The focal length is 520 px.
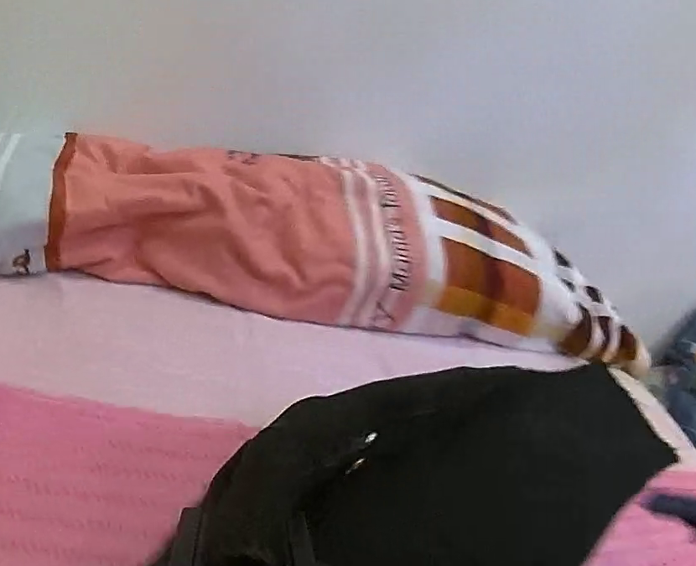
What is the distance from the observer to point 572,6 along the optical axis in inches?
23.04

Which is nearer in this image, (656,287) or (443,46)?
(443,46)

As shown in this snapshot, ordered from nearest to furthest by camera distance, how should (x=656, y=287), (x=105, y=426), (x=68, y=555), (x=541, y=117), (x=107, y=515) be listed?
(x=68, y=555) → (x=107, y=515) → (x=105, y=426) → (x=541, y=117) → (x=656, y=287)

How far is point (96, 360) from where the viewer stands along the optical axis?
32.3cm

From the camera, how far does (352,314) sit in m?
0.496

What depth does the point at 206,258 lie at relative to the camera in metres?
0.437

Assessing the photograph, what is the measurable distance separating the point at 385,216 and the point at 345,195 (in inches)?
1.70

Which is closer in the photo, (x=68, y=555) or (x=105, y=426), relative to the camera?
(x=68, y=555)

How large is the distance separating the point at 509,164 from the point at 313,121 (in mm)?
279

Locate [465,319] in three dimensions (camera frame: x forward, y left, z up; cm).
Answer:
(55.8, -12.9, -3.6)

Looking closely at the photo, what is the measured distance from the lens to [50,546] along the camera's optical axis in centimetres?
19.4

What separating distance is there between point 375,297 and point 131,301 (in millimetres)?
224

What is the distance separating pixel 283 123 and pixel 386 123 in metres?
0.120

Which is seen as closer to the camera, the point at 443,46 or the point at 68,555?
the point at 68,555

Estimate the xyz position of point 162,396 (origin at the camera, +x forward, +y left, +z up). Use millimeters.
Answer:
(320, 122, -73)

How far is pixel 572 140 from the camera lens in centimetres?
68.8

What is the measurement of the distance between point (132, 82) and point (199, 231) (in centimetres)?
19.2

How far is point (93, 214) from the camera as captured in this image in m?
0.381

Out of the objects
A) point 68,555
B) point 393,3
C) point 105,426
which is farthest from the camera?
point 393,3

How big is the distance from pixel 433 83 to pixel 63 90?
40.6 centimetres

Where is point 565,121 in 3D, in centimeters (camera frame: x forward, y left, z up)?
(66.8, -31.3, 23.8)

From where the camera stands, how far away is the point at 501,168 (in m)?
0.672

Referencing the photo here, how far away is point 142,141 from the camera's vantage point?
0.503 meters
